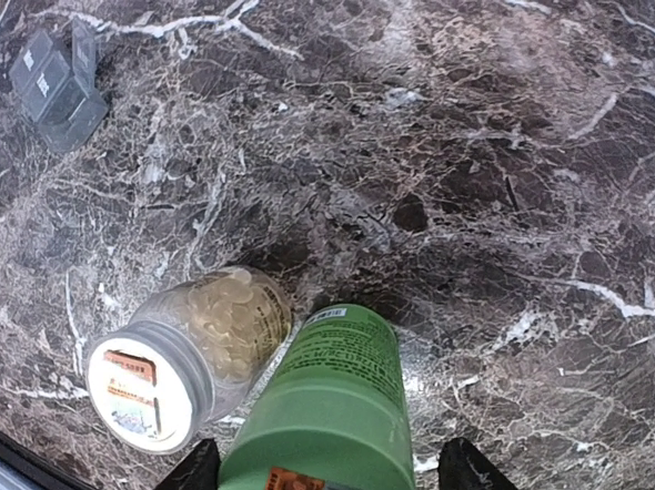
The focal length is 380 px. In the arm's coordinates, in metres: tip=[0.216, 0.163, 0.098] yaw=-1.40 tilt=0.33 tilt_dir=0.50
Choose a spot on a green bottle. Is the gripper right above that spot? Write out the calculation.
Green bottle: pixel (319, 459)
Going straight down, the gripper lands at: (333, 459)
Offset right in the image ≈ -0.001 m
Offset up in the image ≈ 0.011 m
Image right, in the arm's axes = (cos(yaw), sin(yaw)) = (cos(-1.40), sin(-1.40)) = (0.170, -0.985)
Image up, in the arm's axes = (-sin(yaw), cos(yaw)) = (0.985, 0.170)
Move = offset right · image right + offset up · image up = -0.001 · (0.170, -0.985) + 0.011 · (0.985, 0.170) = (0.011, 0.003) m
New position = tip + move = (0.216, 0.163) + (0.011, 0.003) = (0.227, 0.166) m
Length of the move = √(0.011² + 0.003²) = 0.011 m
Lined up (within 0.02 m)? 0.011 < 0.02, so yes
